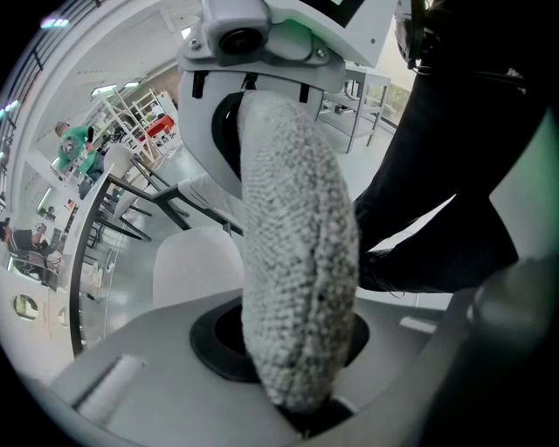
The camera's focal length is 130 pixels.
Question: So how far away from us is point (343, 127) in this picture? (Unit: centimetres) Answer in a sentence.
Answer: The depth is 109.4 cm.

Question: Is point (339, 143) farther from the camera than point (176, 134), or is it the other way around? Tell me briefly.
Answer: Probably point (176, 134).

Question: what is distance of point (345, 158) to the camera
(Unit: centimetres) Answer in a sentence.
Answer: The camera is 111.0 cm from point (345, 158).

